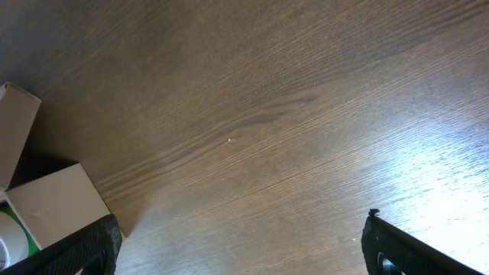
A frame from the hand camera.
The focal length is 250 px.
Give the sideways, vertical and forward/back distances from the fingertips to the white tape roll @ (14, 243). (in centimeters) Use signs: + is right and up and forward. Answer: [-30.6, -19.5, 16.6]
